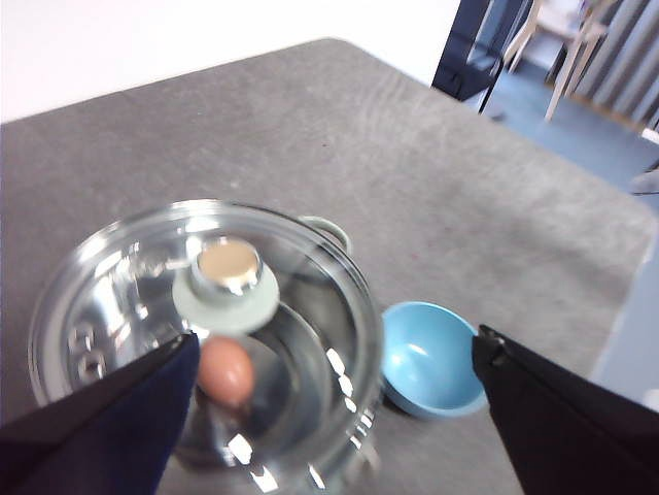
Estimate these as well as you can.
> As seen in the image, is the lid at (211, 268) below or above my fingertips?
above
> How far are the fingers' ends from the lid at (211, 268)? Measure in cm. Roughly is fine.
approximately 19cm
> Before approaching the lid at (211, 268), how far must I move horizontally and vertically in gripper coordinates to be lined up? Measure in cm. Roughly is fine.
left: 8cm, down: 5cm
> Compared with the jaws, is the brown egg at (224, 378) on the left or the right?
left
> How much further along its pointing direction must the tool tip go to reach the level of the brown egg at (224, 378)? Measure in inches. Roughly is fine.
approximately 8in
